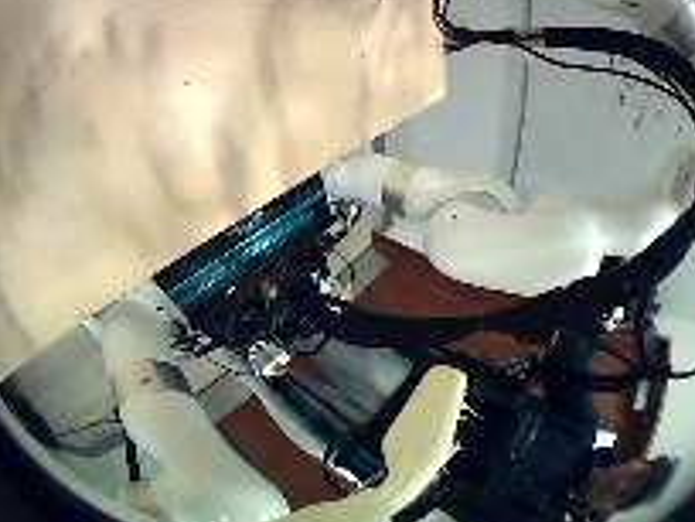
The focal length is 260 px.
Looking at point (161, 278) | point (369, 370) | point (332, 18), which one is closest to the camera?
point (332, 18)

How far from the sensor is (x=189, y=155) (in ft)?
0.808

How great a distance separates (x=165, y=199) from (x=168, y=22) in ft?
0.610

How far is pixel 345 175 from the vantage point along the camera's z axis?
1.446 ft

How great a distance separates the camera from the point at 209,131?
246mm

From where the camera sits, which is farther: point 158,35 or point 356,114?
point 356,114

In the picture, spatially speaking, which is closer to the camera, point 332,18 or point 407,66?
point 332,18

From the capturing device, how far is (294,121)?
0.313 meters

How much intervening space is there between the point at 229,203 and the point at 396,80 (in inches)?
15.00

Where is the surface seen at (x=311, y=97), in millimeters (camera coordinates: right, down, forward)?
(-56, -219, 308)

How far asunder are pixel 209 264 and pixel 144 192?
175 mm

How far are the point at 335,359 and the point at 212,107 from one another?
2.470 ft

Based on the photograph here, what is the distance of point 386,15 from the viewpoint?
30.2cm

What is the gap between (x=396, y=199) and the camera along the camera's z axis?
0.389 metres

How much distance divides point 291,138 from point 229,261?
0.728ft

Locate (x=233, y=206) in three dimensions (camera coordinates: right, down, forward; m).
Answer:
(-0.147, -0.060, 0.320)

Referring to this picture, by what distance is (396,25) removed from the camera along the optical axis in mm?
330

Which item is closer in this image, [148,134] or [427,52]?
[148,134]

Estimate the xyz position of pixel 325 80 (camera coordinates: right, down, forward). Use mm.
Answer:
(-39, -250, 306)

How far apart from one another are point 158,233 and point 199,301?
173mm

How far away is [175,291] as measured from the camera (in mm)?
375

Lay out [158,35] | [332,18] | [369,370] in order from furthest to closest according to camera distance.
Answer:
[369,370] → [332,18] → [158,35]

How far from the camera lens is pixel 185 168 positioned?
25.3 centimetres
